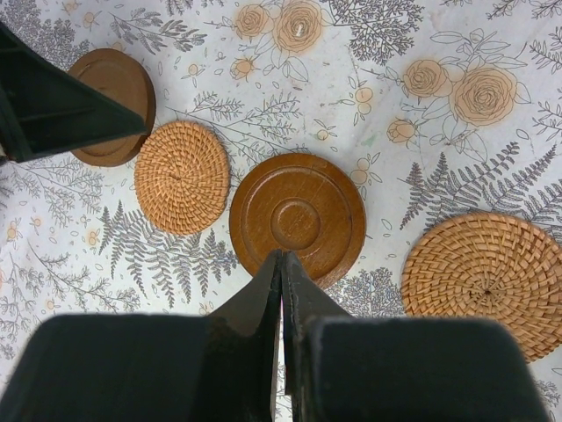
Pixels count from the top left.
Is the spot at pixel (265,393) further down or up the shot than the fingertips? down
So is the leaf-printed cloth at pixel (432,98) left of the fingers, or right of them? right
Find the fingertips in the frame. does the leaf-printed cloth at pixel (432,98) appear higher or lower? higher
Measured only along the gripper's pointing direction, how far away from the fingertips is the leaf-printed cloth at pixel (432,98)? 5.4in
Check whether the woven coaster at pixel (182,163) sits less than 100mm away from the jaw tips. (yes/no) no
